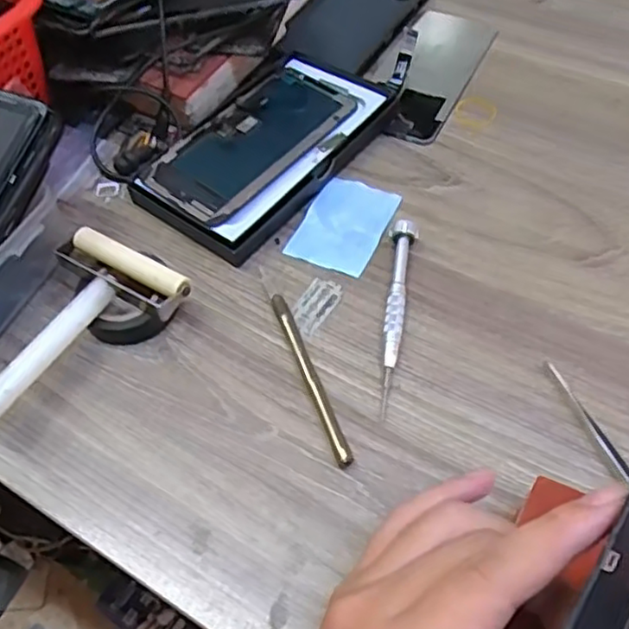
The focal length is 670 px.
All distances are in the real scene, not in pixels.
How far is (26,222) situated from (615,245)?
354 mm

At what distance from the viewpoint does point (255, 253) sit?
42.5 cm

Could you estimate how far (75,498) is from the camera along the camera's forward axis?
13.56 inches

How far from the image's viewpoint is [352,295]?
1.331ft

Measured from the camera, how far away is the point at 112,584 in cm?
102.5

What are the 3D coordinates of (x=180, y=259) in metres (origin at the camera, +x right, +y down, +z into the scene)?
(-0.086, -0.035, 0.428)

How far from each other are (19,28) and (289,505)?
1.172 ft

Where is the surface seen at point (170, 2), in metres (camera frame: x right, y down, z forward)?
(-0.103, -0.223, 0.480)

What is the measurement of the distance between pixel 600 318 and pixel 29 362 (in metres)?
0.317

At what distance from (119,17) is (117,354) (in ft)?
0.823

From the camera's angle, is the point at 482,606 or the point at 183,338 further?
the point at 183,338

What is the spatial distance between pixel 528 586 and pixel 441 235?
25.5 cm

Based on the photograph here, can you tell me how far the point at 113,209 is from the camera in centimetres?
46.0

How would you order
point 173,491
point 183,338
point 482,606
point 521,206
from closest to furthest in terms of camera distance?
point 482,606 → point 173,491 → point 183,338 → point 521,206

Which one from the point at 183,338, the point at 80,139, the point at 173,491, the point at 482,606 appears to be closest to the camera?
the point at 482,606

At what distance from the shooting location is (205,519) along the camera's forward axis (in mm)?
333

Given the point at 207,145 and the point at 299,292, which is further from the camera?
the point at 207,145

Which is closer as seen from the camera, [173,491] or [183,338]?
[173,491]

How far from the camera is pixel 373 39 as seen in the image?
53.8 cm

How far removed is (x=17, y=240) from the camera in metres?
0.387

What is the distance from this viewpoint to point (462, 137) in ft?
1.571

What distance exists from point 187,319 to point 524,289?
0.201 metres

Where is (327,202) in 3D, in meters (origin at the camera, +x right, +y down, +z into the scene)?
(0.009, -0.075, 0.449)
